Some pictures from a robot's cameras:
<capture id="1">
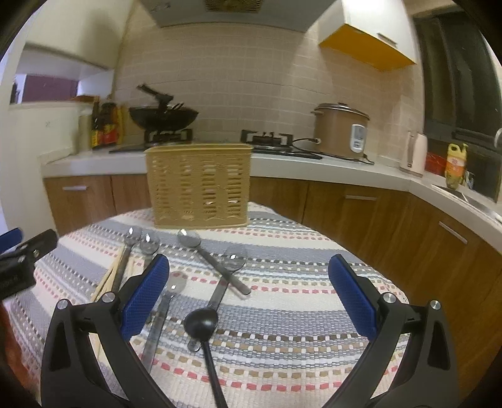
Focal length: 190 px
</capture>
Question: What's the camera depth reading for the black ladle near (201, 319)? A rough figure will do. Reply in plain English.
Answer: In camera coordinates, the black ladle near (201, 319) has a depth of 15 cm.

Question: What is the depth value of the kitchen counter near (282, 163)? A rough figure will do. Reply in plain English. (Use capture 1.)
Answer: Measured from the camera, the kitchen counter near (282, 163) is 49 cm away.

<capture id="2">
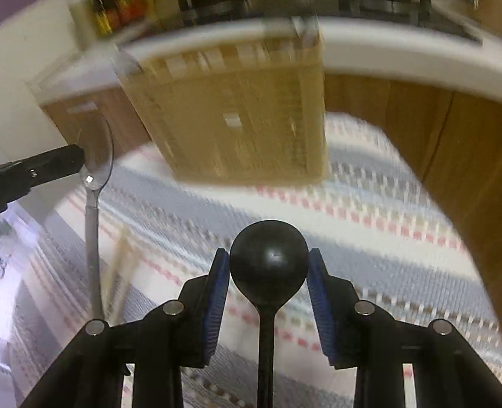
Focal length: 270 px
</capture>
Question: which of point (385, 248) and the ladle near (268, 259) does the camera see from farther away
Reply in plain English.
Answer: Out of point (385, 248) and the ladle near (268, 259), the one further from the camera is point (385, 248).

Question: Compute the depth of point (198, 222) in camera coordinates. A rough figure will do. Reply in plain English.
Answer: The depth of point (198, 222) is 29 cm.

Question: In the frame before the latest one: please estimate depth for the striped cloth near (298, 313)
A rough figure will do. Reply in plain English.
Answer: The striped cloth near (298, 313) has a depth from the camera of 19 cm.

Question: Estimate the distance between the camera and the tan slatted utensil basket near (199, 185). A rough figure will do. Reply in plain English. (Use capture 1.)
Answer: The camera is separated from the tan slatted utensil basket near (199, 185) by 32 cm.

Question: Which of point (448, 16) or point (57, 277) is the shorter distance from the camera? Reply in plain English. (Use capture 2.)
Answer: Of point (448, 16) and point (57, 277), the one in front from the camera's view is point (57, 277).

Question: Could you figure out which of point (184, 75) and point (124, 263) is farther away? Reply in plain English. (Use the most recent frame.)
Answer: Given point (184, 75) and point (124, 263), the farther one from the lens is point (124, 263).

